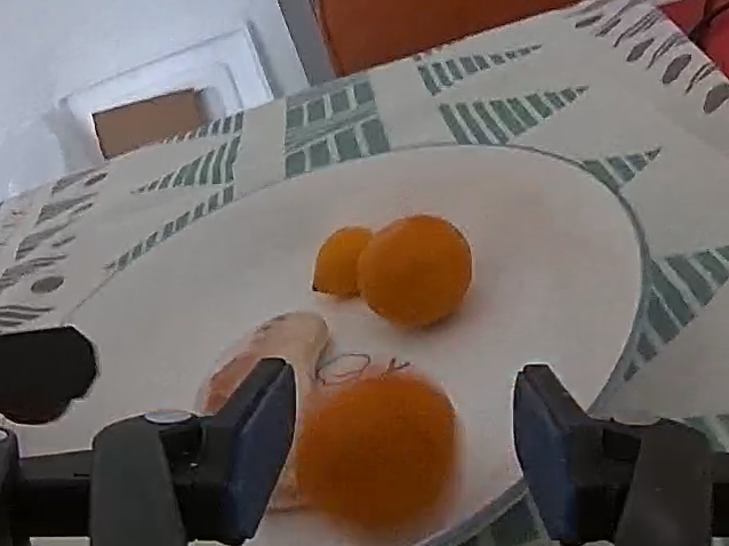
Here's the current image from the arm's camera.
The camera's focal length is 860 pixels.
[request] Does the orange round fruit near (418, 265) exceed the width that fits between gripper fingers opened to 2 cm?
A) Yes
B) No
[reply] A) Yes
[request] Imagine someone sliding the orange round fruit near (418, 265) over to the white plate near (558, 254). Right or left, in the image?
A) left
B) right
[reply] B) right
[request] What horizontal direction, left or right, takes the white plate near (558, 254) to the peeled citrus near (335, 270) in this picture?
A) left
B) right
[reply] A) left
